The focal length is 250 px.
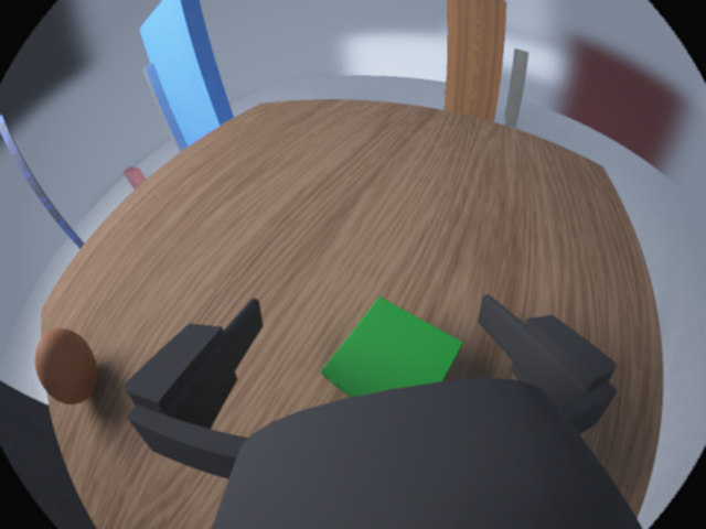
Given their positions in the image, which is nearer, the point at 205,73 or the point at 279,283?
the point at 279,283

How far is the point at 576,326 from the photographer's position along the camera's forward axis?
11.5 cm

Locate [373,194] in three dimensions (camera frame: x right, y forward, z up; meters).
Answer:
(0.018, 0.212, 0.062)

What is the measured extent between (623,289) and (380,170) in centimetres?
26.7

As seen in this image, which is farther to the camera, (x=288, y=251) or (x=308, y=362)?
(x=288, y=251)

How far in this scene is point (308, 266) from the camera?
6.71 inches

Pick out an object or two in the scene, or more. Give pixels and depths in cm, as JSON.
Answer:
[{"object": "block", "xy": [391, 353], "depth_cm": 8.8}]

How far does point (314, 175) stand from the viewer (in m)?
0.242

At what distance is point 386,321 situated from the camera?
9.7 cm

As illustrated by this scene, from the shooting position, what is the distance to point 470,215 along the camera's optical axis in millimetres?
186

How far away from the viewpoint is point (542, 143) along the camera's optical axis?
0.899 ft

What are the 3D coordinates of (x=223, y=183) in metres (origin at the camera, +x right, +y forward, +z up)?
(-0.160, 0.264, 0.100)

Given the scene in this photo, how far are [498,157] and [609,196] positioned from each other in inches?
7.13

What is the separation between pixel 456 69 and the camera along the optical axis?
72.1 centimetres

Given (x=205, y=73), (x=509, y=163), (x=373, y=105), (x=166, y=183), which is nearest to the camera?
(x=509, y=163)

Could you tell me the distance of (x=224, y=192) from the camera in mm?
250

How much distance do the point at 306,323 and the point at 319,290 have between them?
0.024 m

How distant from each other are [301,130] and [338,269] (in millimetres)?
276
